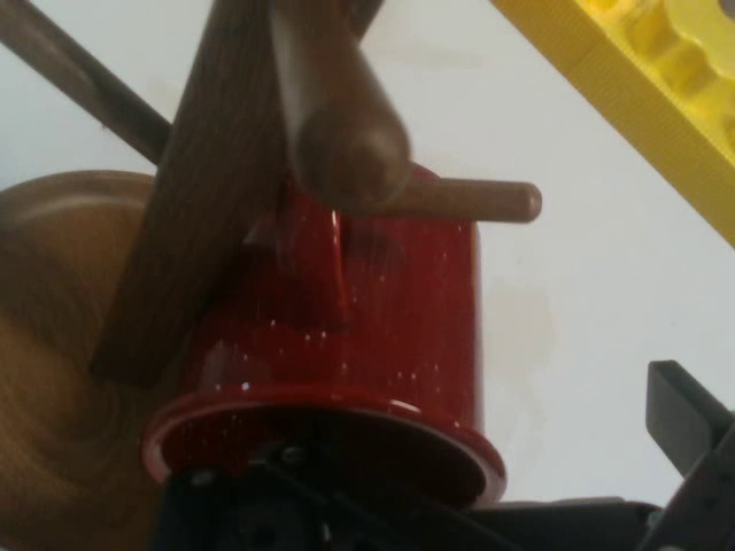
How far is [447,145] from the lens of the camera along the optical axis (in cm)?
38.6

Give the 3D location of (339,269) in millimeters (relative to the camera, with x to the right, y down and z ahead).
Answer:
(-6, -1, 153)

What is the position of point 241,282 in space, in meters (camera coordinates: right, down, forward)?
(-0.033, 0.002, 0.180)

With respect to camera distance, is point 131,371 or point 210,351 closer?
point 210,351

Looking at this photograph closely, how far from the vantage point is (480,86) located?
1.383ft

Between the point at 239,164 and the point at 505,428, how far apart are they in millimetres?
222

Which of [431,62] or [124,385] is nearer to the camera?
[124,385]

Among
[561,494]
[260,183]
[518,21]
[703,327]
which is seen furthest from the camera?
[518,21]

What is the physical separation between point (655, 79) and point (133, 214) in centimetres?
58.1

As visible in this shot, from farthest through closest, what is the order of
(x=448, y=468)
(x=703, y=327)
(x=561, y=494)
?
(x=703, y=327), (x=561, y=494), (x=448, y=468)

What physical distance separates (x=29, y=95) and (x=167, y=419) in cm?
18.7

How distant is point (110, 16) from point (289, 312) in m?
0.230

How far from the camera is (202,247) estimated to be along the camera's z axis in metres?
0.163

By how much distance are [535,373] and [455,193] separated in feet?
0.697

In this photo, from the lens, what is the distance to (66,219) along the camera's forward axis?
265mm

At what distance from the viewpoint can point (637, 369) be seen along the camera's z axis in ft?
1.216

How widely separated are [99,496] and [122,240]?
0.096 metres

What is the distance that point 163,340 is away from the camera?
209 mm

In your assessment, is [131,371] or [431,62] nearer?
[131,371]

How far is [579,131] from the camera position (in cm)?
44.4

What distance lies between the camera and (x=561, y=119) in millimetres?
441

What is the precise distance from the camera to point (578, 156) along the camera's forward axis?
0.431m

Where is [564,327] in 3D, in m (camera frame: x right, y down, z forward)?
(0.102, 0.028, 0.362)
